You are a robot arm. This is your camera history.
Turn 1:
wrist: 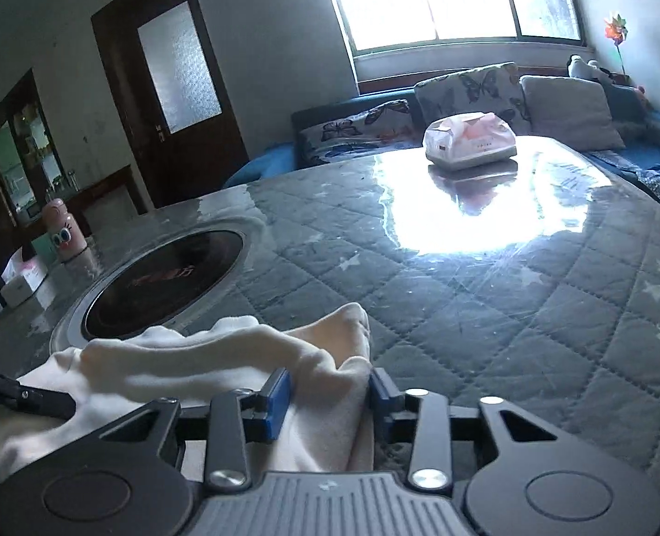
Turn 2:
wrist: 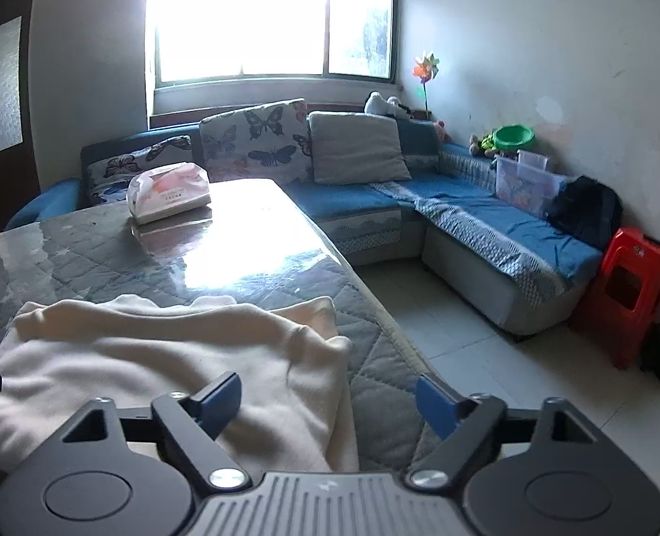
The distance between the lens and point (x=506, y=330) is 1.244 m.
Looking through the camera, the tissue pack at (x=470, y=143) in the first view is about 0.416 m away.
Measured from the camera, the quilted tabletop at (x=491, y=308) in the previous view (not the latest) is 0.196 m away.
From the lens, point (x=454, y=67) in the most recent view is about 2.112 m away.
